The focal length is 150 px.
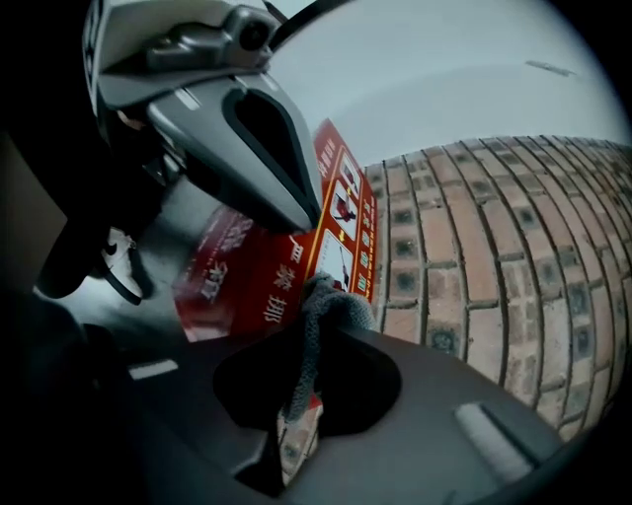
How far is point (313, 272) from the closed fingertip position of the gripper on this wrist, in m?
0.039

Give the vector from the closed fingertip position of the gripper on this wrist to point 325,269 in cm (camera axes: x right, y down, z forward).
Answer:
(1.8, -3.3, 3.3)

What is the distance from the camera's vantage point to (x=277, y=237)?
102 millimetres

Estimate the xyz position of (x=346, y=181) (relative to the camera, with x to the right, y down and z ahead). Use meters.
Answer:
(0.048, -0.098, 0.207)

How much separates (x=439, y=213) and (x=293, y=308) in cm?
30.0

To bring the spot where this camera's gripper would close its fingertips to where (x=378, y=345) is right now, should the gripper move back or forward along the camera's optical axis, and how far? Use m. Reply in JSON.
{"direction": "back", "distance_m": 0.046}

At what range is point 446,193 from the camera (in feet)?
0.767

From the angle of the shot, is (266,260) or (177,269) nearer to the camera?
(266,260)

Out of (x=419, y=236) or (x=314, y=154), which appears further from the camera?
(x=419, y=236)

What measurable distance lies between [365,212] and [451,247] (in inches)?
6.18

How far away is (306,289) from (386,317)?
0.160m

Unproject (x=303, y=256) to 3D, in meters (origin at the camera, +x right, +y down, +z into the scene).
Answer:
(-0.008, 0.007, 0.123)

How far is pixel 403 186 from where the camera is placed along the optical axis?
0.313 metres

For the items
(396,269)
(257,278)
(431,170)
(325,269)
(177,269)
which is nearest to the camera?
(257,278)

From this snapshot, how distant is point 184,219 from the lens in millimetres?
477

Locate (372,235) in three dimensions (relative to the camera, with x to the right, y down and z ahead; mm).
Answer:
(104, -23, 253)

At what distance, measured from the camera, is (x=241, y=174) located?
0.182ft

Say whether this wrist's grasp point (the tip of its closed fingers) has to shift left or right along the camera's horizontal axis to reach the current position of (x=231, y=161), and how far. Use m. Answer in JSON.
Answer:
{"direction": "left", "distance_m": 0.027}

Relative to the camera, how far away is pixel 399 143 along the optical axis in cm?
34.8

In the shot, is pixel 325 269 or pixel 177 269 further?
pixel 177 269

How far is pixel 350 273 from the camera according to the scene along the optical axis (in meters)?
0.175

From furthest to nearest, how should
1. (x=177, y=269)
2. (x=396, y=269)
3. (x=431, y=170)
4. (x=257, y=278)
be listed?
1. (x=177, y=269)
2. (x=431, y=170)
3. (x=396, y=269)
4. (x=257, y=278)

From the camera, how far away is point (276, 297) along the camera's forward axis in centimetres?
9.4

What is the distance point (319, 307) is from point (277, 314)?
2.9cm

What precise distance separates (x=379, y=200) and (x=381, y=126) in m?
0.232

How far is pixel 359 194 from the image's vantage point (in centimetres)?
24.4

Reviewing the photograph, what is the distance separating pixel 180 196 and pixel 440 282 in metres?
0.827
